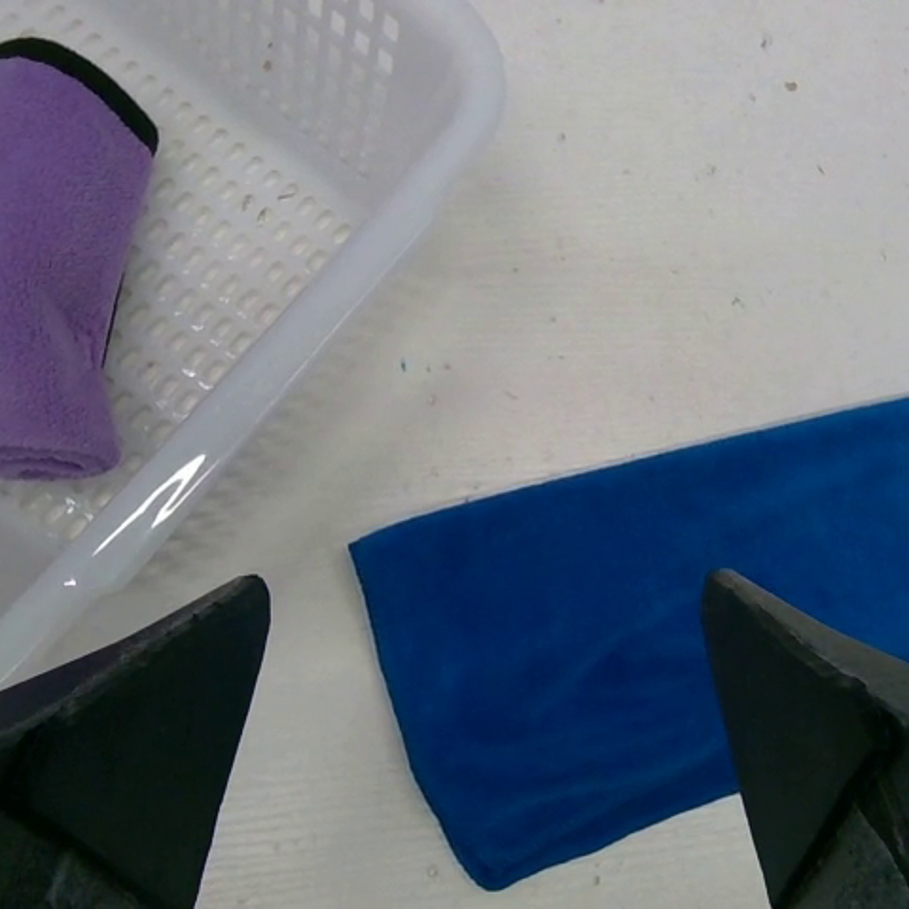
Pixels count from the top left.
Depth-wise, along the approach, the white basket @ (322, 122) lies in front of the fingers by 21.7 centimetres.
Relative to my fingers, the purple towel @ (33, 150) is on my left.
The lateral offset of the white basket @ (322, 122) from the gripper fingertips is 7.2 centimetres left.
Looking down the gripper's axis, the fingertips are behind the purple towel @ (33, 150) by 15.6 centimetres.
